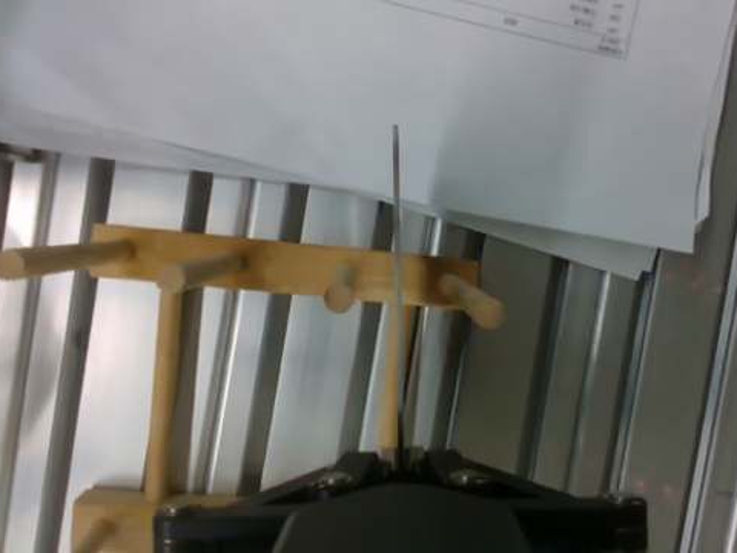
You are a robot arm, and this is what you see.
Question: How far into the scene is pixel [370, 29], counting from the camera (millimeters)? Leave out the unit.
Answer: 284

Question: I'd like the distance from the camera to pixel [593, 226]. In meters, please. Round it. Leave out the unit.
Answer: 0.29

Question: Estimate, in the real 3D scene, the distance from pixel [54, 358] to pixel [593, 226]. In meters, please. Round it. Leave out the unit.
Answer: 0.23

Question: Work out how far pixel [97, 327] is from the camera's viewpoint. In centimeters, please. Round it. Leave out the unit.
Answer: 30

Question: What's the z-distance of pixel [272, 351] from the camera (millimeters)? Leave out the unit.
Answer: 299

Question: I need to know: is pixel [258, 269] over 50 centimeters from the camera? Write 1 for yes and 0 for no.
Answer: 0

